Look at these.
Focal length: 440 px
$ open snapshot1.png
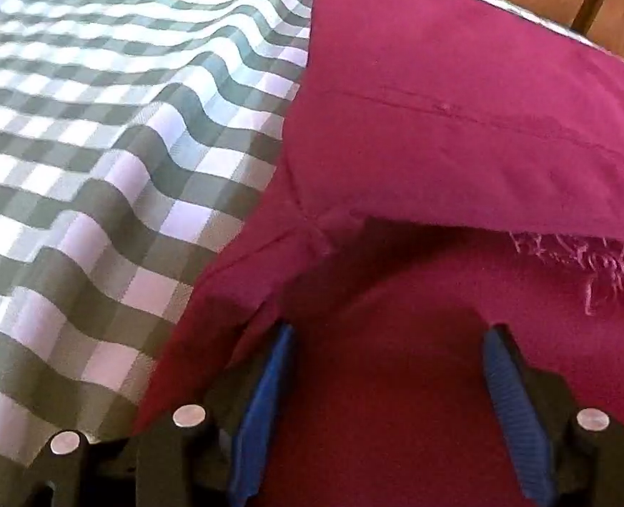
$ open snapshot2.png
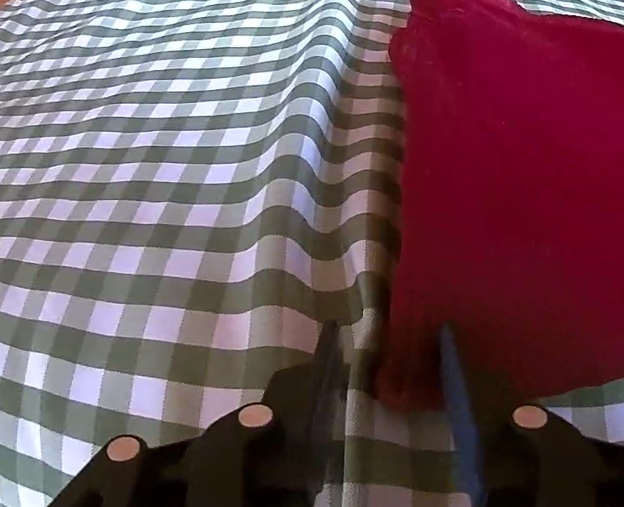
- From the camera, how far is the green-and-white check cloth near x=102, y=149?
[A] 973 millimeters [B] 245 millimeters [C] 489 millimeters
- [B] 245 millimeters
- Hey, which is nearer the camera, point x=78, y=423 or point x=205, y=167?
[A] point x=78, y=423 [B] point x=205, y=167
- [A] point x=78, y=423
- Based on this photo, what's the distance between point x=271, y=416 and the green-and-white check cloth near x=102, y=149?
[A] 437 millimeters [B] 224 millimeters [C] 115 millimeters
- [B] 224 millimeters
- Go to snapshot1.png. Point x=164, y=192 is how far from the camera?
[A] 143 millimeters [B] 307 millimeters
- [A] 143 millimeters
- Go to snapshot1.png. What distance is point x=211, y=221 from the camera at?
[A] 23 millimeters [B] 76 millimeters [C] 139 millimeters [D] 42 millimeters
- [C] 139 millimeters
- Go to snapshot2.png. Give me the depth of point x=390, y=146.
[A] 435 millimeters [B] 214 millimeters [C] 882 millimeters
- [B] 214 millimeters
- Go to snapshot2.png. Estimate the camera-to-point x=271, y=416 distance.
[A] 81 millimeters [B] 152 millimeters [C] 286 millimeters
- [A] 81 millimeters
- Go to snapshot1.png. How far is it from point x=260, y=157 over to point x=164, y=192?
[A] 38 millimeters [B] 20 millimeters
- [A] 38 millimeters
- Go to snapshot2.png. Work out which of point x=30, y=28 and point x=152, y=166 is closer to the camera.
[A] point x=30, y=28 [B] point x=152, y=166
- [B] point x=152, y=166
